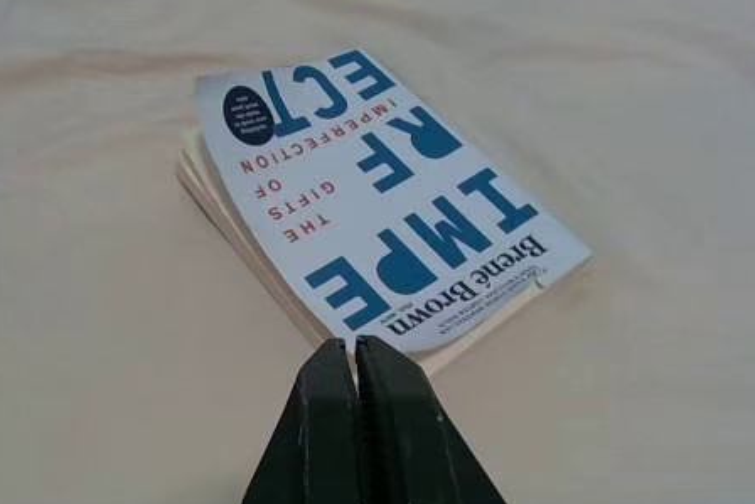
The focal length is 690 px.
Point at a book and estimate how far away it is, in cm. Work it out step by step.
Position in the image: (380, 199)
Edge pixels: (213, 76), (491, 326)
Span in the image = √((491 - 213)² + (326 - 76)²) = 374 px
Actual span ≈ 19.6 cm
Depth = focal length · actual span / span in the image = 690 · 19.6 / 374 = 36.2 cm
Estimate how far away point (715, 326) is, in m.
0.329
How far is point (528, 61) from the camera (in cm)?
42.9
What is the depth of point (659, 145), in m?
0.384
